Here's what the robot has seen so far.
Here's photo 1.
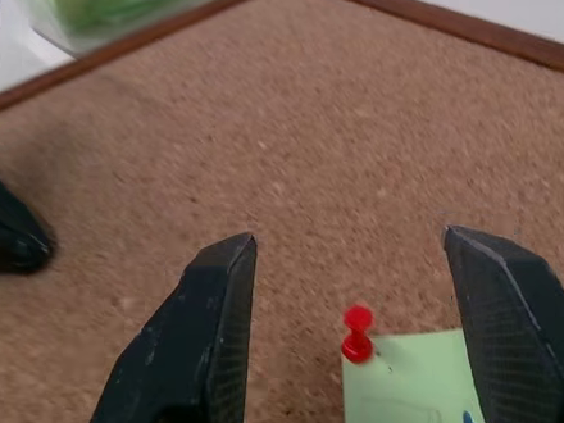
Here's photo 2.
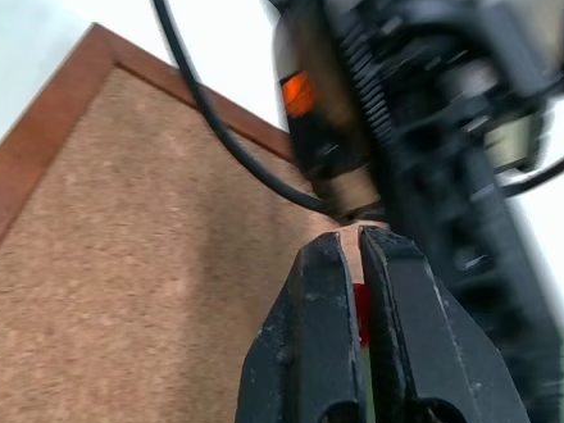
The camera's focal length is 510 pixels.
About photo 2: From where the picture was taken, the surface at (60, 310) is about 16.1 centimetres away.
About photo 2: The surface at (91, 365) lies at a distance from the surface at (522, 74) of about 14.3 centimetres.
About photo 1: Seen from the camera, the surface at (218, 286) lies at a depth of 7.8 centimetres.
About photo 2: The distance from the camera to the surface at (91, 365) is 15.8 centimetres.
